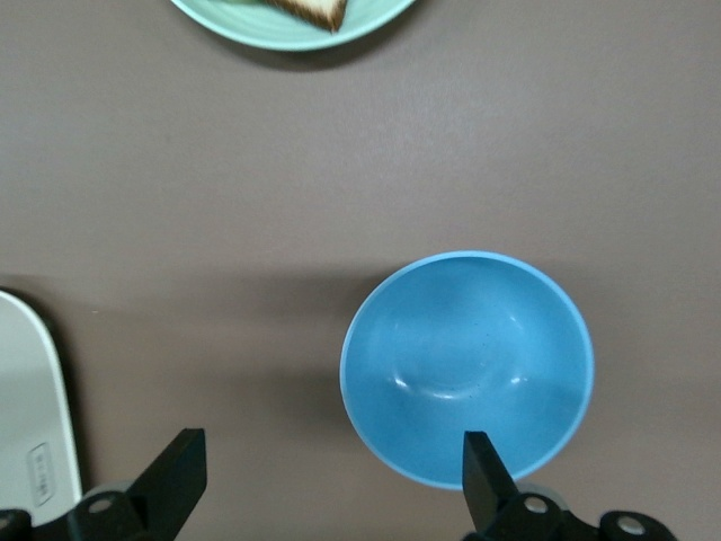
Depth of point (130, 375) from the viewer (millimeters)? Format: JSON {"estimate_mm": 300}
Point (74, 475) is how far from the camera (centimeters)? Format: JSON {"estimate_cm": 29.7}
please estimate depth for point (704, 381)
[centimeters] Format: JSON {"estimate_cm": 27.7}
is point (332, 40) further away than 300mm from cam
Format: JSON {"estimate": false}
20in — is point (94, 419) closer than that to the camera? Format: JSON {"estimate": true}
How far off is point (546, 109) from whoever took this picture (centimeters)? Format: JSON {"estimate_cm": 25.6}
